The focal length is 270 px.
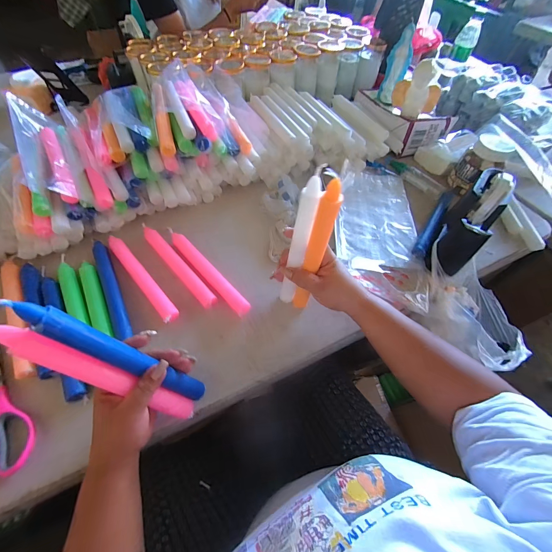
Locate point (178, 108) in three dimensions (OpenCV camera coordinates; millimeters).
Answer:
(-179, -305, 488)

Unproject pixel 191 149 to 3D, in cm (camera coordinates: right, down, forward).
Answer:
(-15.0, -22.4, 47.3)

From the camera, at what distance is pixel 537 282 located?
42.25 inches

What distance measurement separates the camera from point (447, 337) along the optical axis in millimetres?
448

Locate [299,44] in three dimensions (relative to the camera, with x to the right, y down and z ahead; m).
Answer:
(0.064, -0.621, 0.718)

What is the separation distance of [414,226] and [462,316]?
184mm

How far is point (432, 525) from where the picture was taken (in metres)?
0.175

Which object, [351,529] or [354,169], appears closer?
[351,529]

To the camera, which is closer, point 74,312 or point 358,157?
point 74,312

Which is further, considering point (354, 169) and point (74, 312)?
point (354, 169)

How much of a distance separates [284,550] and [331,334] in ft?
0.795

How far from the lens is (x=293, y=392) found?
0.517 meters

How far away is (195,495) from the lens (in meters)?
0.424

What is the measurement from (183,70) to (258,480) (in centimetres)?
80.6

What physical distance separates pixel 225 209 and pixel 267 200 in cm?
8.7

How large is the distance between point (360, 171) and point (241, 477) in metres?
0.635

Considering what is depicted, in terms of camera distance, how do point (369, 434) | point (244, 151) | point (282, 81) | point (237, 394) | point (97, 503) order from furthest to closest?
point (282, 81), point (244, 151), point (369, 434), point (237, 394), point (97, 503)

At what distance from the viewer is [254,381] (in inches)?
14.50

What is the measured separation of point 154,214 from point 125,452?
15.83 inches

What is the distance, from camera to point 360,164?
23.59 inches

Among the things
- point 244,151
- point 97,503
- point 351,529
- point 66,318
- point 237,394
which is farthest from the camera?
point 244,151

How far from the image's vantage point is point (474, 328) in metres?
0.424

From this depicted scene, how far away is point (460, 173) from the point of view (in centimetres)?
56.5
